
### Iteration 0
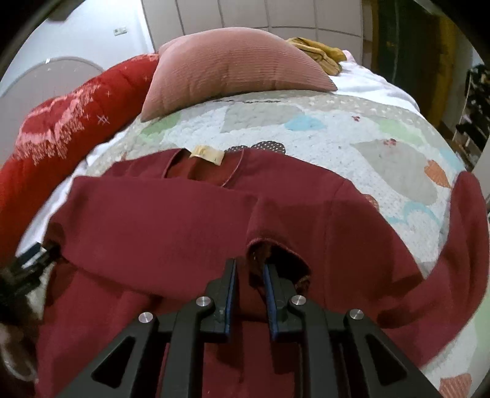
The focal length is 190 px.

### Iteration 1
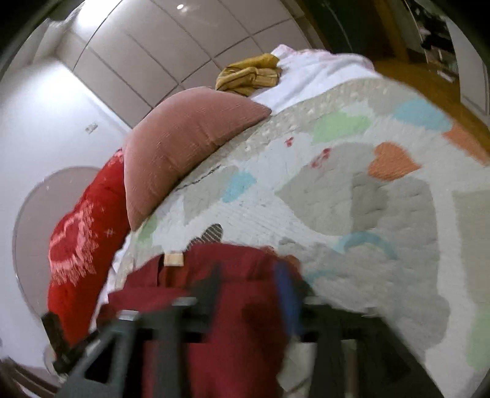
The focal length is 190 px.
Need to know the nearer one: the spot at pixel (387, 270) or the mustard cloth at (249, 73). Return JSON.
{"result": "spot at pixel (387, 270)"}
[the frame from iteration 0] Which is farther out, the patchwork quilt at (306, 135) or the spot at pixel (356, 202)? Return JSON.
{"result": "patchwork quilt at (306, 135)"}
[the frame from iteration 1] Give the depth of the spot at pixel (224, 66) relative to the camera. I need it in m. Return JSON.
{"result_m": 1.289}
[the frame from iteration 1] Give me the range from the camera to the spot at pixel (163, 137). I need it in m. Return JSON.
{"result_m": 0.353}
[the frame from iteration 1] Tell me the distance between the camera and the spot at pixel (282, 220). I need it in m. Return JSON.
{"result_m": 0.199}
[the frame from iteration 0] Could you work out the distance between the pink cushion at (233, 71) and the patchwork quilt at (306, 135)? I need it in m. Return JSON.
{"result_m": 0.205}
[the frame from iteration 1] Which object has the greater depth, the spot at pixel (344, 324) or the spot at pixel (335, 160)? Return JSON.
{"result": "spot at pixel (335, 160)"}
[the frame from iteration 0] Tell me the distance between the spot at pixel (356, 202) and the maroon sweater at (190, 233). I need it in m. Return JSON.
{"result_m": 0.130}
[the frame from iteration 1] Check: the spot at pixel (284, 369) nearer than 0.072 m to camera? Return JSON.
{"result": false}
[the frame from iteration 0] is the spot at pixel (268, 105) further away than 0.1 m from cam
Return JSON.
{"result": true}
